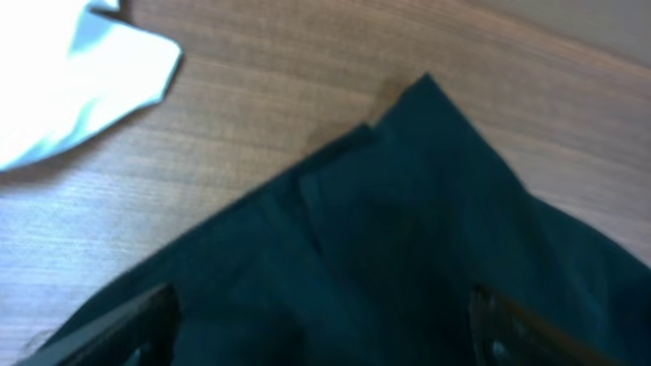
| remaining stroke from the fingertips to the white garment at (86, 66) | 4.2 inches |
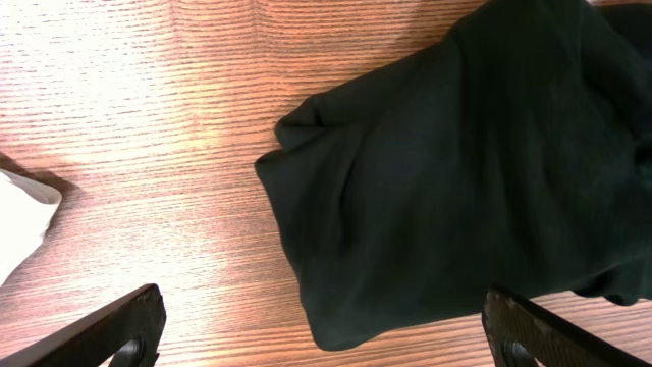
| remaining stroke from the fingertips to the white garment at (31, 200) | 2.5 inches |
